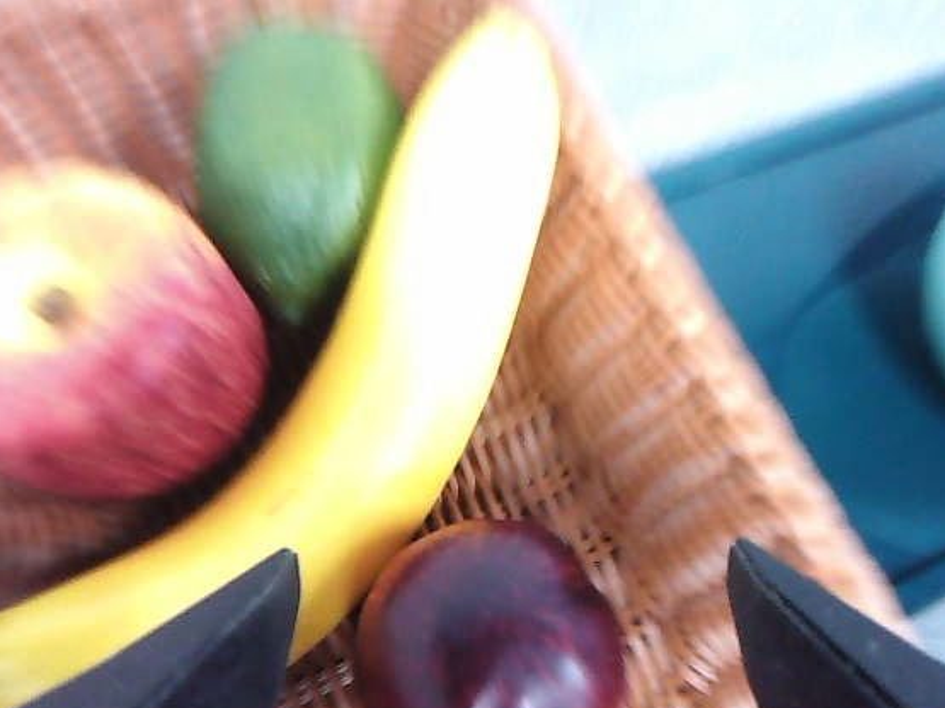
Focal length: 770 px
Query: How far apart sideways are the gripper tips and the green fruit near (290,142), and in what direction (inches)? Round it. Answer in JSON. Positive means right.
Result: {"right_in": -2}
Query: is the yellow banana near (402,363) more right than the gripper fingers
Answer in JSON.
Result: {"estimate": false}
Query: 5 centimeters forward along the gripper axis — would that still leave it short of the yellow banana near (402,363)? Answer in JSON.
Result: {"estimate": true}
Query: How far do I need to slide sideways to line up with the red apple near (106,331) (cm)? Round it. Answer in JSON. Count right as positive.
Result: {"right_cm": -9}
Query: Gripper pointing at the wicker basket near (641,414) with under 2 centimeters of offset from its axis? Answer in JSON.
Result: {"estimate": false}
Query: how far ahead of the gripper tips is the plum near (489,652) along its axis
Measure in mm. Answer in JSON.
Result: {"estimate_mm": 19}
